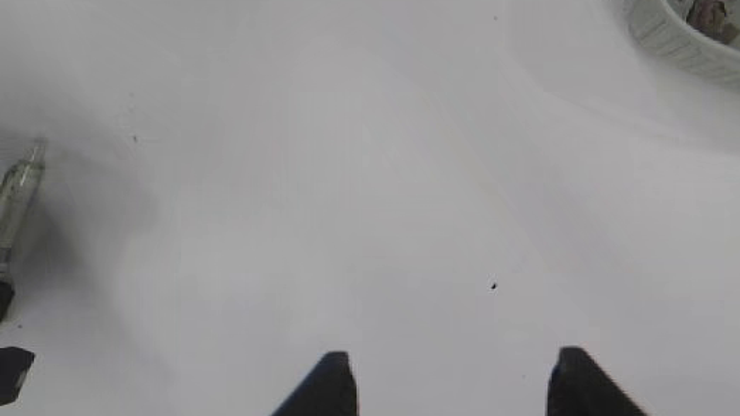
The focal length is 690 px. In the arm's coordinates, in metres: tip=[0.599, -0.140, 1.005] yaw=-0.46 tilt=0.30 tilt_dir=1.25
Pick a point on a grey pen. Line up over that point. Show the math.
Grey pen: pixel (20, 186)
Going straight down, the gripper lands at: (460, 220)
Offset right in the picture ≈ -0.211 m
Offset up in the picture ≈ 0.017 m
Picture right, in the arm's axes = (cos(yaw), sin(yaw)) = (cos(-0.46), sin(-0.46)) = (0.896, -0.444)
Picture up, in the arm's axes = (-sin(yaw), cos(yaw)) = (0.444, 0.896)
Move = offset right · picture right + offset up · picture up = -0.211 · (0.896, -0.444) + 0.017 · (0.444, 0.896) = (-0.182, 0.109) m
New position = tip + move = (0.599, -0.140) + (-0.182, 0.109) = (0.417, -0.031) m
Length of the move = √((-0.182)² + 0.109²) = 0.212 m
Lined up already (within 0.02 m)? 0.212 ≥ 0.02, so no
